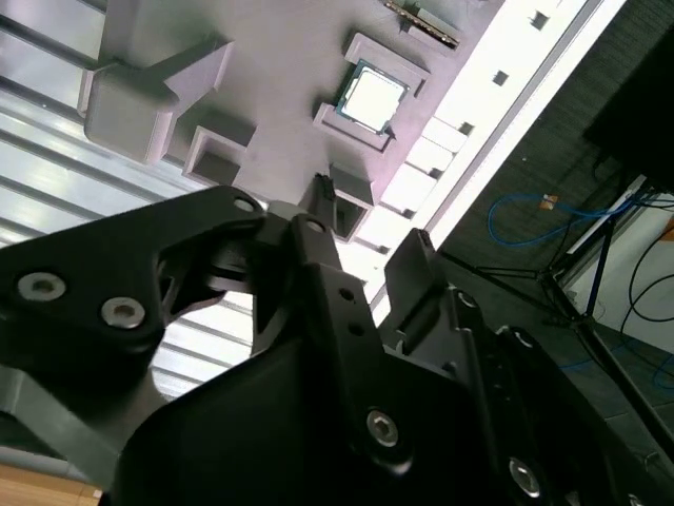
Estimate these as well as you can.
depth at the point at [374, 445]	61 millimeters
the point at [173, 249] distance to camera	87 millimeters
Distance (the point at [462, 49], the point at [115, 316])	278 millimeters
estimated depth of the point at [115, 316]	65 millimeters
true distance the point at [173, 249] to the point at [374, 445]	56 millimeters
camera depth of the point at [462, 49]	272 millimeters
